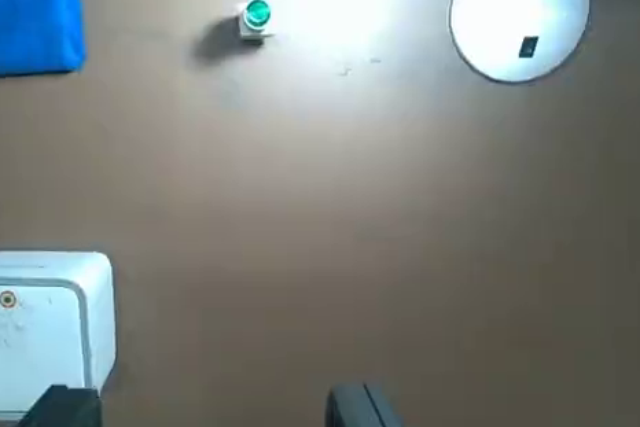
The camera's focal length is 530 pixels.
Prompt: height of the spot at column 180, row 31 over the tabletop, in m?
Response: about 0.00 meters

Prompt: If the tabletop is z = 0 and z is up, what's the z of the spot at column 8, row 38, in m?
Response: about 0.03 meters

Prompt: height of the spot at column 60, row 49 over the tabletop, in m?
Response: about 0.03 meters

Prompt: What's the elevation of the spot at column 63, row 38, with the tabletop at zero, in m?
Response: about 0.03 meters

